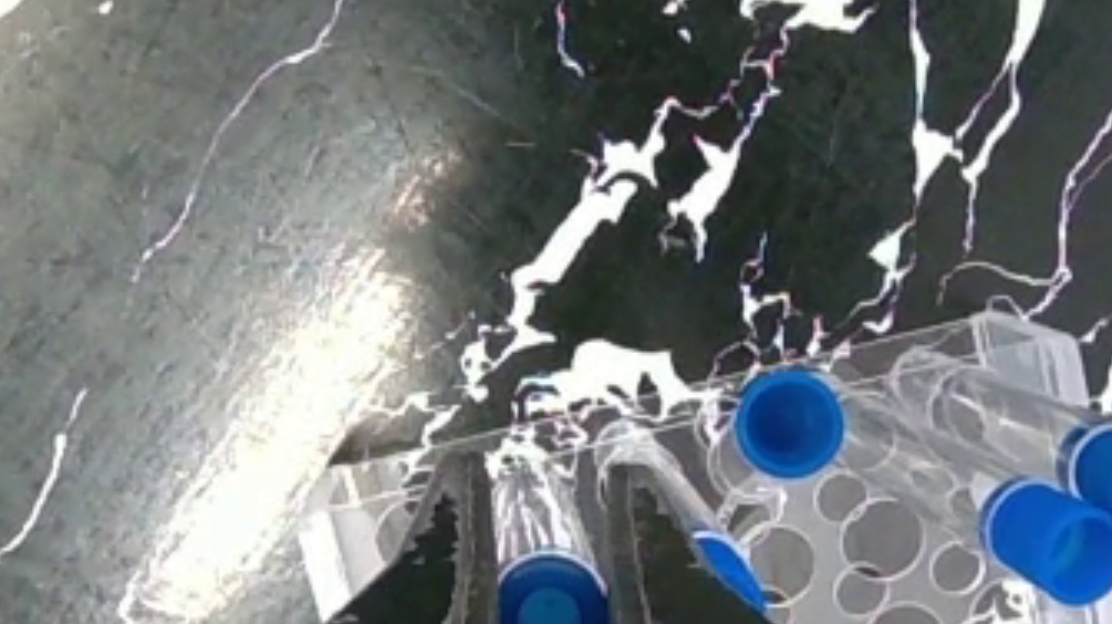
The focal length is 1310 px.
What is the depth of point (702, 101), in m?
0.241
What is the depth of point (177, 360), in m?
0.242
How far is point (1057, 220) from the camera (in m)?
0.247
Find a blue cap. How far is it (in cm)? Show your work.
Location: (1057, 539)
Edges: (1033, 579), (1073, 499)
Apparent size = sqrt((1073 - 1033)^2 + (579 - 499)^2) = 89 px
Physical size ≈ 1.1 cm
Distance from the camera = focal length * physical size / apparent size = 1310 * 1.1 / 89 = 16.2 cm
